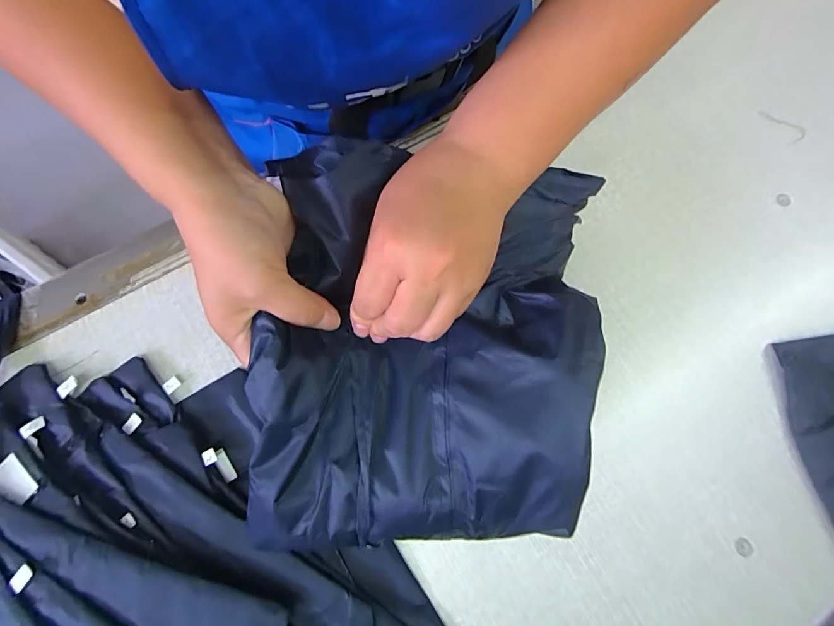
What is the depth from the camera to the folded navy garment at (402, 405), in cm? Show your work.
Edges: (371, 141), (371, 547)
Actual span parallel to the image plane ≈ 25.0 cm
Span in the image = 547 - 141 = 406 px
Focal length ≈ 400 px
Depth = focal length · actual span / span in the image = 400 · 25.0 / 406 = 24.6 cm
